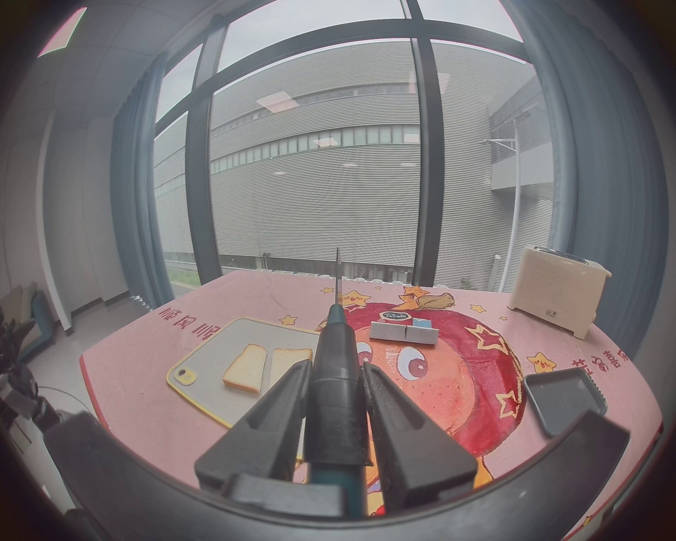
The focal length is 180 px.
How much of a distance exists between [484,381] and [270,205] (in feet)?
3.83

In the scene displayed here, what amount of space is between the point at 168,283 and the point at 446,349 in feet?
6.67

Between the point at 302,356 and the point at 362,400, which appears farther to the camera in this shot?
the point at 302,356

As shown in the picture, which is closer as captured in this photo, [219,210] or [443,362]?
[443,362]

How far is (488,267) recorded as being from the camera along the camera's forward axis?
2.495ft

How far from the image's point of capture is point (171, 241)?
4.586 feet

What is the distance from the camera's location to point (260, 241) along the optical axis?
1131 millimetres

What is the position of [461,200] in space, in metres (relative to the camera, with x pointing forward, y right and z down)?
(0.707, 0.570, -0.325)

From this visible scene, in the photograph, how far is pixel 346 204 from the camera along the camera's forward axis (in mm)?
904

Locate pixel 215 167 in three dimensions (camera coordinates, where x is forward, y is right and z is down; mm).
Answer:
(1056, -867, -741)

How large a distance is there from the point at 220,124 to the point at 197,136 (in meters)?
0.19

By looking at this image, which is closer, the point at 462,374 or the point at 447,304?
the point at 462,374

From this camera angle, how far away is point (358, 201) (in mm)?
881

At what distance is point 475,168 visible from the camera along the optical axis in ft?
2.09

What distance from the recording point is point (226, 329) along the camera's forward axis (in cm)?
31.5

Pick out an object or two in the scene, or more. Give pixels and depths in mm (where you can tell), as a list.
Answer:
- knife (337,334): 89 mm
- plate (564,398)

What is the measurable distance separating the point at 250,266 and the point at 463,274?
1305mm

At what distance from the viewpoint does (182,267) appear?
1447mm
